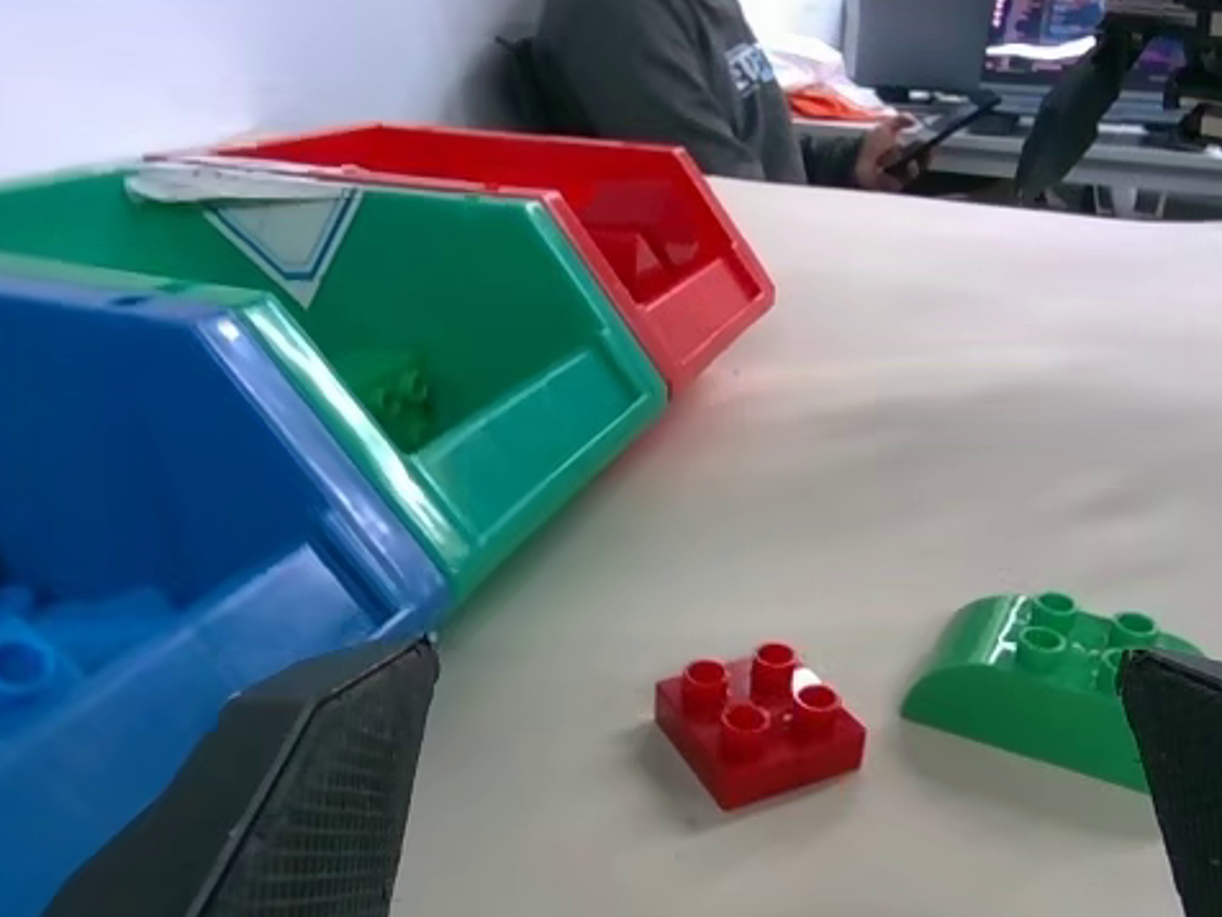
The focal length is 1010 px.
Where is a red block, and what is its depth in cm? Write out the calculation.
Location: (753, 723)
Opposite edges: (678, 747), (837, 696)
Span in the image = sqrt((837 - 678)^2 + (747 - 696)^2) = 167 px
Physical span ≈ 3.2 cm
Depth = focal length * physical span / span in the image = 1010 * 3.2 / 167 = 19.4 cm
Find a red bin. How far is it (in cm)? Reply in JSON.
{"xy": [686, 281], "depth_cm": 32.6}
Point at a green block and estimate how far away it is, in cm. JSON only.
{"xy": [1015, 679], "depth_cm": 19.8}
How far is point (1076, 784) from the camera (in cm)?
19.8
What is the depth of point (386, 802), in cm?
8.7
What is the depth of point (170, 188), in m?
0.290
